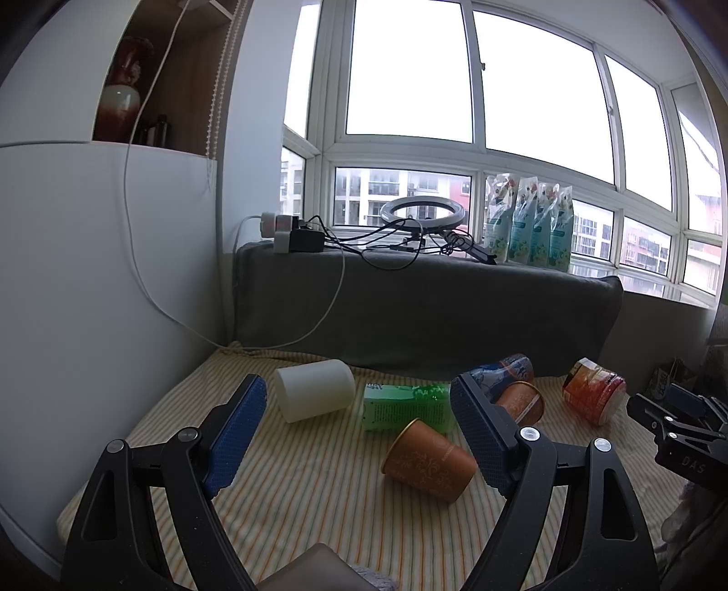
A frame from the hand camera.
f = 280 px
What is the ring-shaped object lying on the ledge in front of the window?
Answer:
A ring light
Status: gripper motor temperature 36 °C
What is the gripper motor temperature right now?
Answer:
The gripper motor temperature is 36 °C.
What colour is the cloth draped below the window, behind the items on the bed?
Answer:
Dark grey
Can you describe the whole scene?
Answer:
A gripper reaches over a striped surface where several cups, a green container and other cylindrical items lie on their sides. Behind them, a dark cloth hangs below a ledge holding cables, a ring-shaped object and some tall packages. Large windows look out onto buildings, and a shelf with a vase is at the upper left.
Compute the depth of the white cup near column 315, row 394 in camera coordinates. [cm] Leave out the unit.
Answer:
33.3
